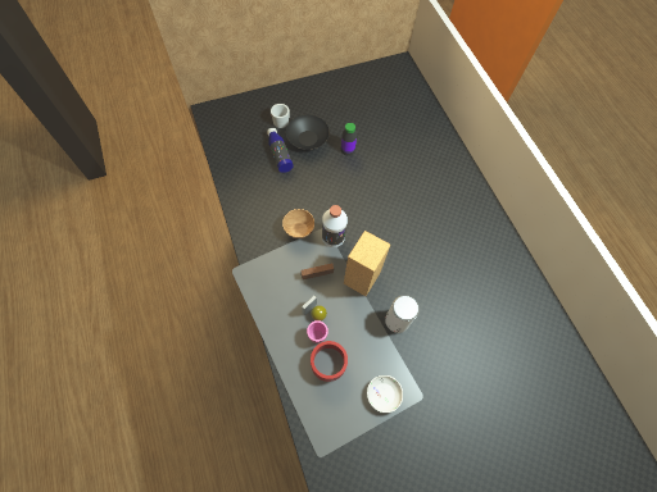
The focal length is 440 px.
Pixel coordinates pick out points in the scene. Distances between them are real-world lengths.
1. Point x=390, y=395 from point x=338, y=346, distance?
17.7 centimetres
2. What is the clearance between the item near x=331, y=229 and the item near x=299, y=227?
2.3 centimetres
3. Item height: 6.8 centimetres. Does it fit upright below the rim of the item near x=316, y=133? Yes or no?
No
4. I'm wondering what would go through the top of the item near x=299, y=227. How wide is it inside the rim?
8.7 centimetres
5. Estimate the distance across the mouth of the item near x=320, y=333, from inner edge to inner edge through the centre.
4.4 centimetres
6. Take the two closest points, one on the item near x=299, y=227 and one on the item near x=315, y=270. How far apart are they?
9.2 centimetres
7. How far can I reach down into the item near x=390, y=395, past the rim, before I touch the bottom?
1.9 centimetres
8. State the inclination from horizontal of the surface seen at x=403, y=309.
1°
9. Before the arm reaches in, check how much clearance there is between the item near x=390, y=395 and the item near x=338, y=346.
6.7 centimetres
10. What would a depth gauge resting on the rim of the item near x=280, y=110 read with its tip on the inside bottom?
5.0 centimetres
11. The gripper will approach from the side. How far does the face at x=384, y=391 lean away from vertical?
89°
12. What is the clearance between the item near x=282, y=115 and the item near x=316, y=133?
1.4 centimetres
